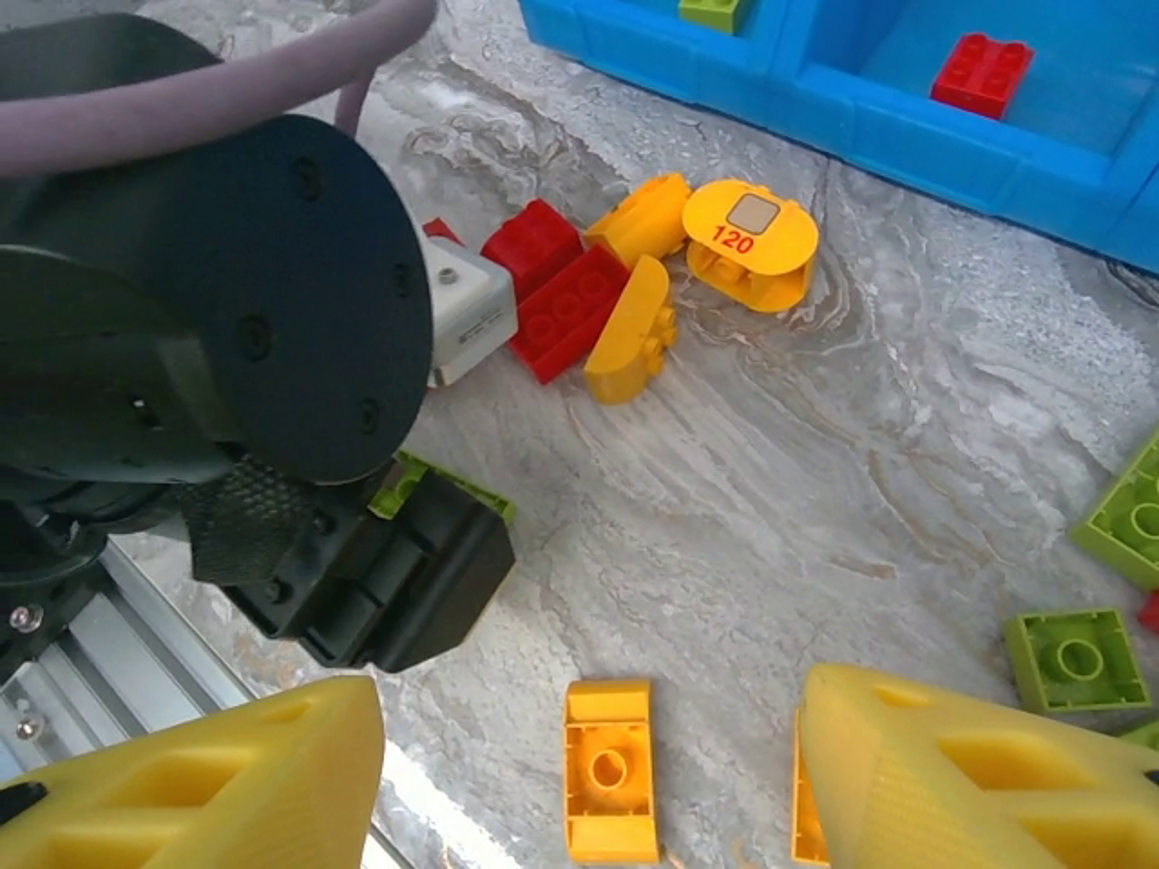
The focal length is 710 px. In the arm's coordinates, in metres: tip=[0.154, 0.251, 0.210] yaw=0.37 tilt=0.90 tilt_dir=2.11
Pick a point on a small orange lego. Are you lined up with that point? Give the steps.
Small orange lego: pixel (611, 764)
Spot straight below the gripper: (696, 744)
Offset right in the picture ≈ -0.029 m
Offset up in the picture ≈ -0.007 m
Picture right, in the arm's axes = (cos(yaw), sin(yaw)) = (cos(0.37), sin(0.37)) = (0.932, 0.362)
Picture up, in the arm's axes = (-sin(yaw), cos(yaw)) = (-0.362, 0.932)
Move = offset right · picture right + offset up · picture up = -0.029 · (0.932, 0.362) + (-0.007) · (-0.362, 0.932) = (-0.024, -0.017) m
Target = tip + move = (0.154, 0.251) + (-0.024, -0.017) = (0.130, 0.234) m
Length of the move = √((-0.024)² + (-0.017)²) = 0.029 m
Lined up (within 0.02 m)? 0.029 ≥ 0.02, so no
